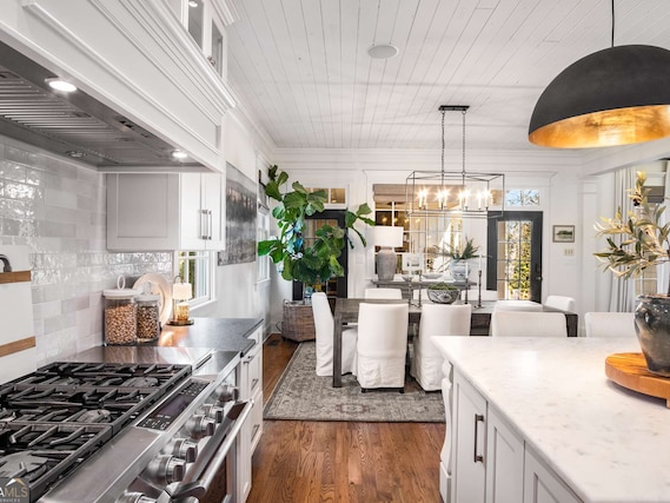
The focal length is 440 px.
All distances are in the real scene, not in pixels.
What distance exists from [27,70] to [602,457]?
155 centimetres

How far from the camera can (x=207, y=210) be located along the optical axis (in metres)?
2.67

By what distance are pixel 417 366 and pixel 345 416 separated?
1.10 m

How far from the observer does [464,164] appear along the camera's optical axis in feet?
21.1

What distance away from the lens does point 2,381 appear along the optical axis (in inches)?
54.8

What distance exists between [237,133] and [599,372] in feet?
12.9

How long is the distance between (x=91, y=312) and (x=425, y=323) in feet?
9.29

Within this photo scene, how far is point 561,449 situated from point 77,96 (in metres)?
1.47

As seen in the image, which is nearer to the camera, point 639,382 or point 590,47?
point 639,382

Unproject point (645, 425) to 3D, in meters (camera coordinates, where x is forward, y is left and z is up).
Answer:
(1.23, -0.86, -0.48)

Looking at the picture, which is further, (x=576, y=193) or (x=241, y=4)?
(x=576, y=193)

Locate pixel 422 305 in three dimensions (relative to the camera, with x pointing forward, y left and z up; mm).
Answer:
(4528, -888, -553)

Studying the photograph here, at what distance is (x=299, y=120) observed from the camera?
5363 millimetres

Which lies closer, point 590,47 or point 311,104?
point 590,47

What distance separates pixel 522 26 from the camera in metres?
3.01

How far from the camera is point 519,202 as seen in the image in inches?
276

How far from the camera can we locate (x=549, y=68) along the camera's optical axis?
12.3 feet

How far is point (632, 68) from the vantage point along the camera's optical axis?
1.42 metres

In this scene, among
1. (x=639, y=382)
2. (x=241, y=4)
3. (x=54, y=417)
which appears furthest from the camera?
(x=241, y=4)

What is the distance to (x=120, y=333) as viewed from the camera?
82.5 inches

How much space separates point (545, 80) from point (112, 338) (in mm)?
4025

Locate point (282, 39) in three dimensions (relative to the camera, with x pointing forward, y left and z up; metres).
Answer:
(3.23, 0.39, 1.55)

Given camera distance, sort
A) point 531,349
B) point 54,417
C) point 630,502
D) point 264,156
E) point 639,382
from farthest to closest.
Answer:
point 264,156 → point 531,349 → point 639,382 → point 54,417 → point 630,502
